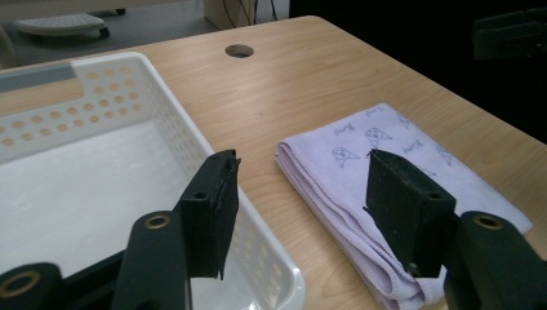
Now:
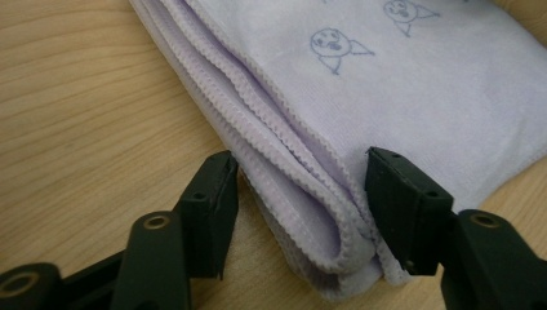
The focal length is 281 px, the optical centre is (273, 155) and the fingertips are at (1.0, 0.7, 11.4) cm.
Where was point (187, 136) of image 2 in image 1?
[318, 239]
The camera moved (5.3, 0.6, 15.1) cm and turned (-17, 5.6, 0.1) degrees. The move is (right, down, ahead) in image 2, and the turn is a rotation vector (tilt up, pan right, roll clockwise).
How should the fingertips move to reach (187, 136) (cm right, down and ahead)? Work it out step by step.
Match in image 1: (318, 239)
Lens distortion: small
Corrected for the turn = (318, 239) rotated by (17, -5.6, -0.1) degrees = (289, 153)
Parallax in x = 289 - 187 = 102 px
Pixels from centre = 289 - 273 = 16 px
Depth = (focal length × move right - pixels from centre × move ahead) / parallax = (281 × 5.3 - 16 × 15.1) / 102 = (1489.3 - 241.6) / 102 = 1247.7 / 102 = 12.2 cm
Right of the camera = (x - centre x) × depth / focal length = (187 - 273) × 12.2 / 281 = -3.7 cm
Down from the camera = (y - centre y) × depth / focal length = (136 - 155) × 12.2 / 281 = -0.8 cm
From the fingertips = (right, down, depth) - fingertips = (-3.7, -0.8, 12.2) - (1.0, 0.7, 11.4) = (-4.7, -1.5, 0.8) cm
If I closed now, would that point be between the fingertips? maybe
